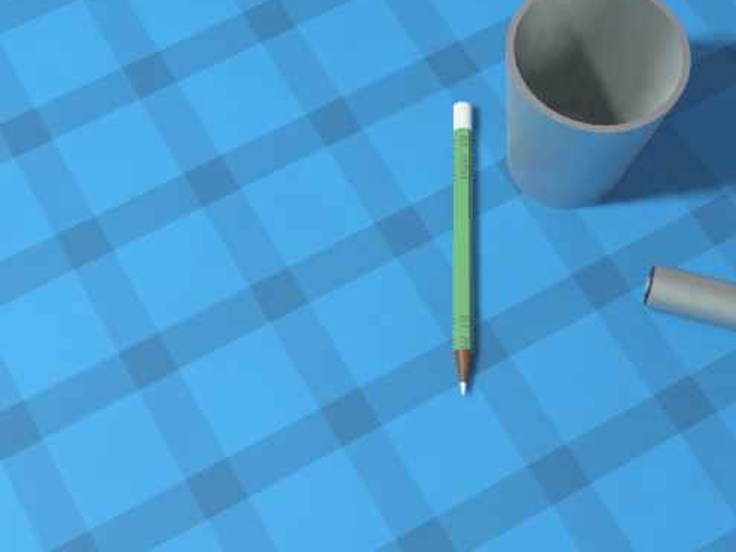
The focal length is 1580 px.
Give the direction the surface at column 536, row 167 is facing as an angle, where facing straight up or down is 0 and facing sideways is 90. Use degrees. 83°.
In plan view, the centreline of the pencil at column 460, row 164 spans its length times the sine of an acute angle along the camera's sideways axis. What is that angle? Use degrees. 3°.
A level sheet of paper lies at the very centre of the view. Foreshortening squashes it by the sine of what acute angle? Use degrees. 67°.
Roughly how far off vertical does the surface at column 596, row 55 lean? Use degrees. 7°.
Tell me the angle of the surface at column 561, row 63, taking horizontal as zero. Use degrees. 83°.
